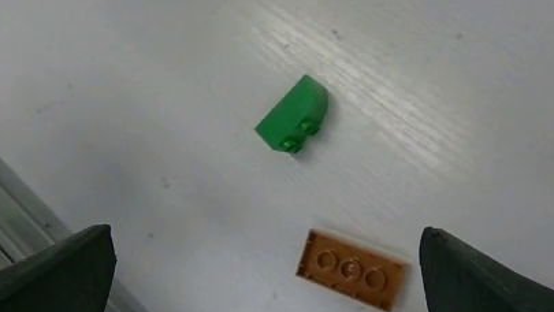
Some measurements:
How far sideways must you move the gripper to be aligned with the flat orange-brown plastic lego plate seen at 349,271, in cm?
5 cm right
Determine if the end effector, advanced 4 cm along its pointing direction, would still be short of the flat orange-brown plastic lego plate seen at 349,271.
yes
